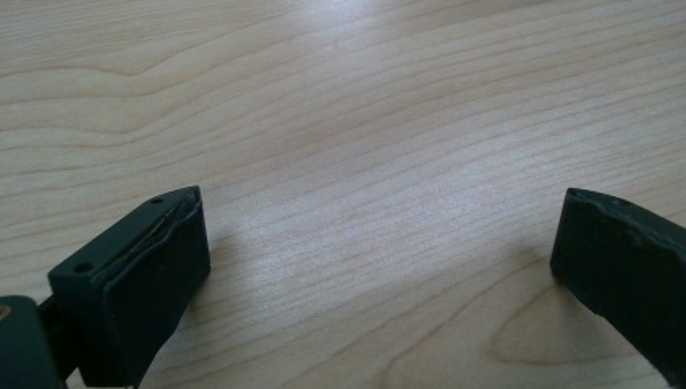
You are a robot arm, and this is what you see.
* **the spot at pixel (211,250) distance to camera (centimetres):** 10.0
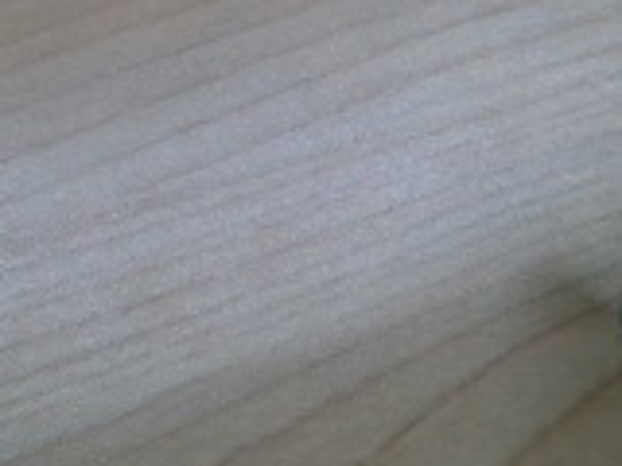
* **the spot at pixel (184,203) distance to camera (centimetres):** 10.2
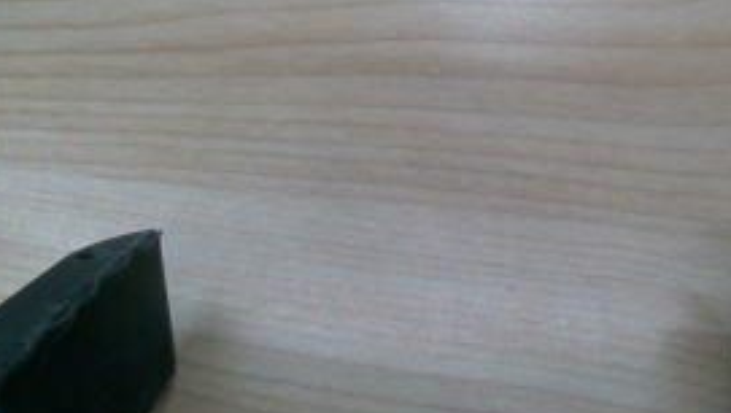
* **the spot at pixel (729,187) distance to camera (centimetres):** 10.5
